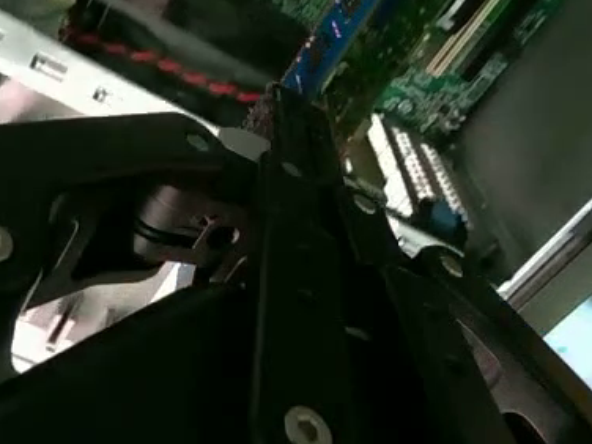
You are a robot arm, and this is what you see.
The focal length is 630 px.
Input: the depth at the spot at column 192, row 51? Roughly is fine.
Output: I'd estimate 8 inches.
Input: How much distance separates the camera from the spot at column 536, row 307? Roughly is fine.
Output: Close to 10 inches.
Input: Which object lies further away from the lens, the spot at column 233, row 109 or the spot at column 499, row 93?
Output: The spot at column 499, row 93.
